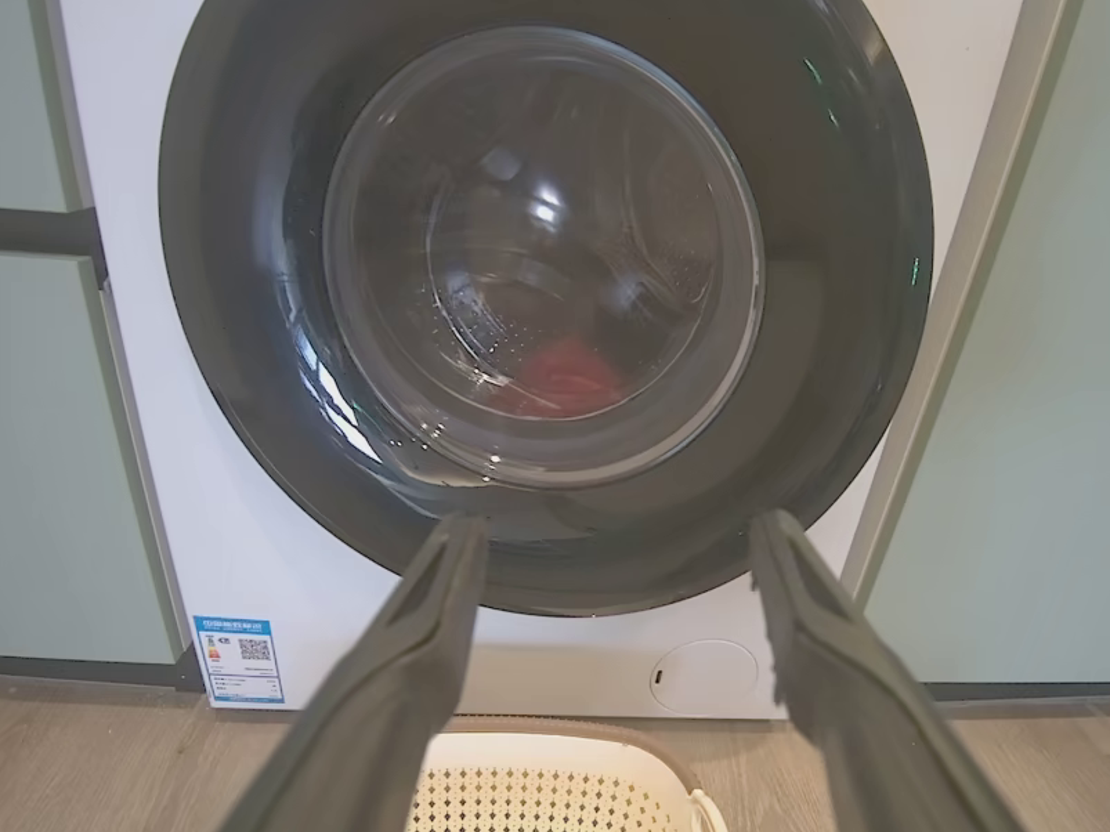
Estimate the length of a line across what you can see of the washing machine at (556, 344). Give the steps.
Actual size ~ 56.6 cm
Endpoints: (116, 344), (918, 344)
Apparent size = 918 - 116 = 802 px
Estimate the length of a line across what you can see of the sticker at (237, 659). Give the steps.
Actual size ~ 7.1 cm
Endpoints: (204, 666), (274, 653)
Apparent size = sqrt((274 - 204)**2 + (666 - 653)**2) = 71 px
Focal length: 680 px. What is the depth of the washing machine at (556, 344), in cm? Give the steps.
Depth = focal length * actual size / apparent size = 680 * 56.6 / 802 = 48.0 cm
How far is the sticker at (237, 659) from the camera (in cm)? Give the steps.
Depth = focal length * actual size / apparent size = 680 * 7.1 / 71 = 68.0 cm
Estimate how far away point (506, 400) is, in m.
0.554
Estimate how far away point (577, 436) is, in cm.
56.0
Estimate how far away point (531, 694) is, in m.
0.690
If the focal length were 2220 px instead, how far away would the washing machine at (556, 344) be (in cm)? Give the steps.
Depth = focal length * actual size / apparent size = 2220 * 56.6 / 802 = 156.7 cm
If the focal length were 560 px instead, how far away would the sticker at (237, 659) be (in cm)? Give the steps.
Depth = focal length * actual size / apparent size = 560 * 7.1 / 71 = 56.0 cm
